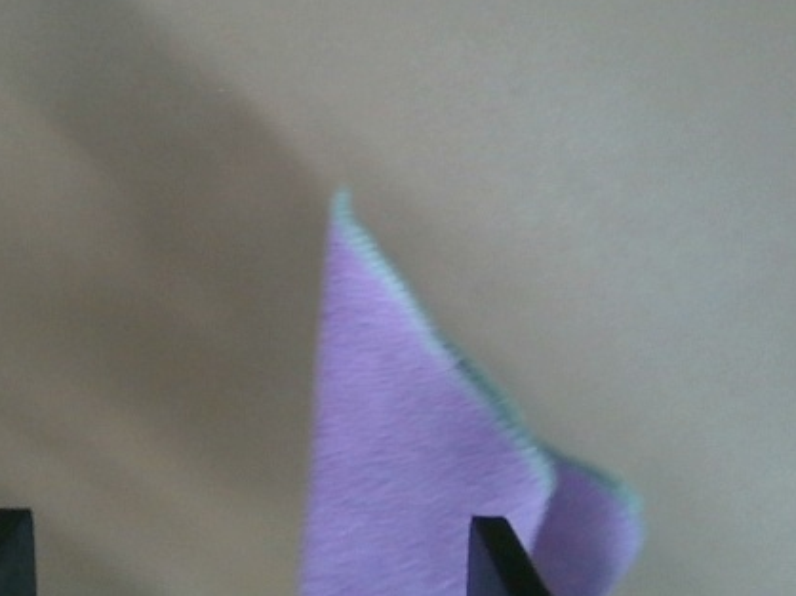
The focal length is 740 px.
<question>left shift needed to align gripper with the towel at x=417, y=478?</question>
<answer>no</answer>
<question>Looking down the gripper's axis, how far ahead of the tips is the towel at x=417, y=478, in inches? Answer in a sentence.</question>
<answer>The along-axis distance from the fingertips to the towel at x=417, y=478 works out to 2.8 inches.</answer>
